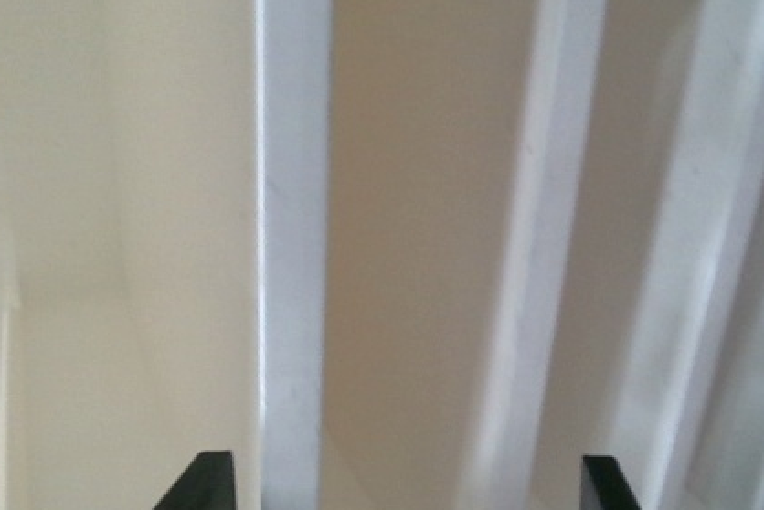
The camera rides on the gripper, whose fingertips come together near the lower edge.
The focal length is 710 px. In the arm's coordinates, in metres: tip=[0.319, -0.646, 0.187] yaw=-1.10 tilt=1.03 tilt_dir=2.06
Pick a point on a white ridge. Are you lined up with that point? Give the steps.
White ridge: at (293, 156)
Going straight down, the gripper lands at: (405, 506)
Gap right in the picture: about 0.018 m (measured parallel to the ground, though from here the point appears left of the landing spot)
Gap up in the picture: about 0.080 m
Picture right, in the arm's axes = (cos(yaw), sin(yaw)) = (cos(-1.10), sin(-1.10)) = (0.454, -0.891)
Picture up, in the arm's axes = (-sin(yaw), cos(yaw)) = (0.891, 0.454)
Move = gap right * picture right + gap up * picture up = 0.018 * (0.454, -0.891) + 0.080 * (0.891, 0.454) = (0.079, 0.020) m
New position = tip + move = (0.319, -0.646) + (0.079, 0.020) = (0.398, -0.626) m
Length of the move = sqrt(0.079^2 + 0.020^2) = 0.081 m
Lined up (within 0.02 m)? 0.081 >= 0.02, so no
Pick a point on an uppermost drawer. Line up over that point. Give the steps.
Uppermost drawer: at (99, 156)
Going straight down, the gripper lands at: (405, 506)
Gap right in the picture: about -0.313 m
Gap up in the picture: about 0.088 m
Picture right, in the arm's axes = (cos(yaw), sin(yaw)) = (cos(-1.10), sin(-1.10)) = (0.454, -0.891)
Picture up, in the arm's axes = (-sin(yaw), cos(yaw)) = (0.891, 0.454)
Move = gap right * picture right + gap up * picture up = -0.313 * (0.454, -0.891) + 0.088 * (0.891, 0.454) = (-0.064, 0.319) m
New position = tip + move = (0.319, -0.646) + (-0.064, 0.319) = (0.255, -0.327) m
Length of the move = sqrt((-0.064)^2 + 0.319^2) = 0.325 m
Lined up to begin with (within 0.02 m)? 0.325 >= 0.02, so no
